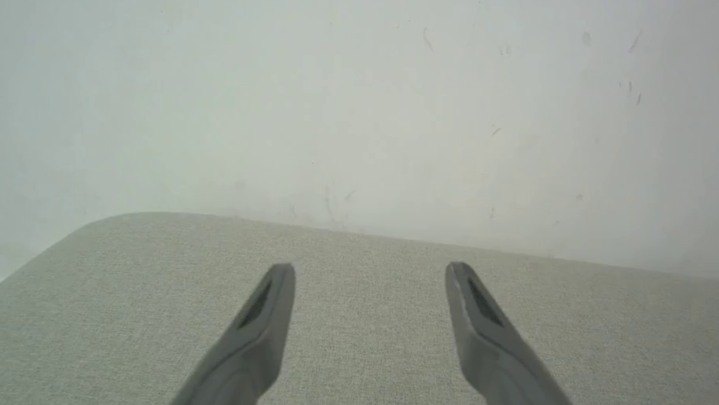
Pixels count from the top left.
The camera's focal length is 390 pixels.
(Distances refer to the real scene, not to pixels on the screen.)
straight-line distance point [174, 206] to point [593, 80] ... 683 mm
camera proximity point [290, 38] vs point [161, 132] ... point [290, 38]
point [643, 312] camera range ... 380 mm
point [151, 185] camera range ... 680 mm
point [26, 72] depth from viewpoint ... 616 mm
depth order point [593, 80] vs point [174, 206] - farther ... point [174, 206]
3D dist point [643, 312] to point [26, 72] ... 899 mm
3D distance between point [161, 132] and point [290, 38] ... 261 mm
